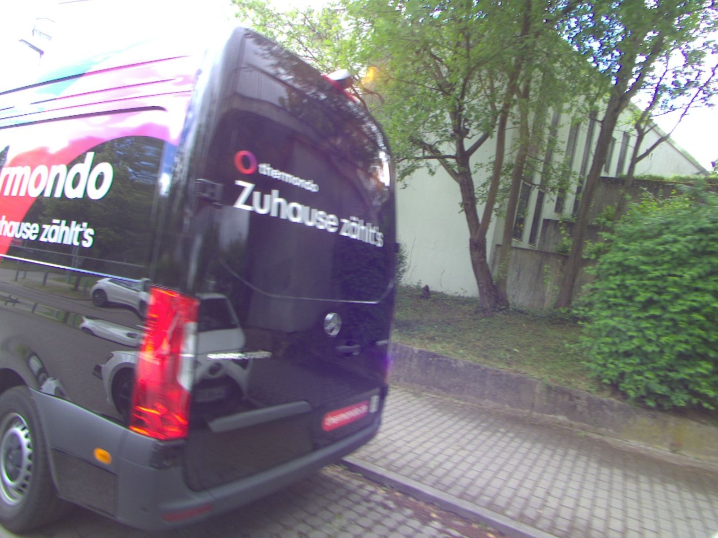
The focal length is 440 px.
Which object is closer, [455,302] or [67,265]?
[67,265]

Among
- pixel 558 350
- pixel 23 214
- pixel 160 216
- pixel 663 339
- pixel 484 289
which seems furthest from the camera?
pixel 484 289

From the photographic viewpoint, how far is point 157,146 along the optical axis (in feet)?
6.38

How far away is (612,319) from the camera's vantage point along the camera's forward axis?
5.42 m

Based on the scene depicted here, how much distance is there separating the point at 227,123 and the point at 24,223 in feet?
4.45

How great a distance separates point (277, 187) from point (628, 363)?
4857 mm

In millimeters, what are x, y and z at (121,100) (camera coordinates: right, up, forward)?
(-1149, 786, 2189)

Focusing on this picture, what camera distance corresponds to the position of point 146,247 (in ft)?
6.09

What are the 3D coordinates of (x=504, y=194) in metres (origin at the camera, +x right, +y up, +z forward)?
(3.40, 1.67, 10.32)

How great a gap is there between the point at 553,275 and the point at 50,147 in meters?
9.53

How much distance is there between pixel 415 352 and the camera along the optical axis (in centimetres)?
637

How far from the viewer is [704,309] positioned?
4.57m

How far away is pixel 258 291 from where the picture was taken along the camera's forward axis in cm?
195

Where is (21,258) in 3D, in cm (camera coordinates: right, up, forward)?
(-188, 6, 251)

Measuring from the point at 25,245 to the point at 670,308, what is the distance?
18.7ft

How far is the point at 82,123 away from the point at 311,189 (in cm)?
124

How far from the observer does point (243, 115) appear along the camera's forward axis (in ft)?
6.16

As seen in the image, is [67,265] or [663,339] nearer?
[67,265]

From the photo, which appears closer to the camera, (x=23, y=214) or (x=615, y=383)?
(x=23, y=214)

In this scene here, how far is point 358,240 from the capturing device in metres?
2.66

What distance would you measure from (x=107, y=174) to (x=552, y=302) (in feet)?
28.7

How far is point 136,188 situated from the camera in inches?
83.3

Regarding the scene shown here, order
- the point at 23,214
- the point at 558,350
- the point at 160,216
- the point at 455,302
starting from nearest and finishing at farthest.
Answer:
the point at 160,216, the point at 23,214, the point at 558,350, the point at 455,302
